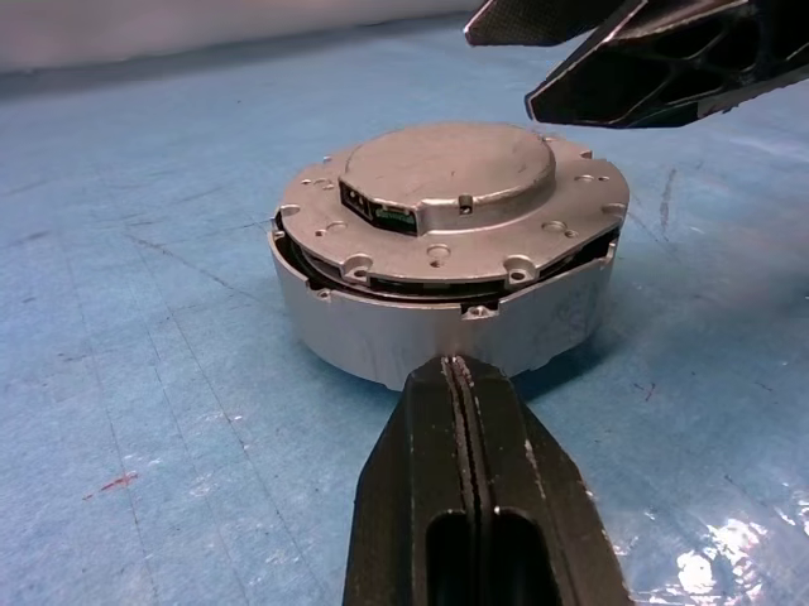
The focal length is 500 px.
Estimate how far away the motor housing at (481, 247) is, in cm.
11.5
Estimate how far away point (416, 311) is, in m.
0.098
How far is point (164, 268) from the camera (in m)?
0.188
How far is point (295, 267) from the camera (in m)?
0.117
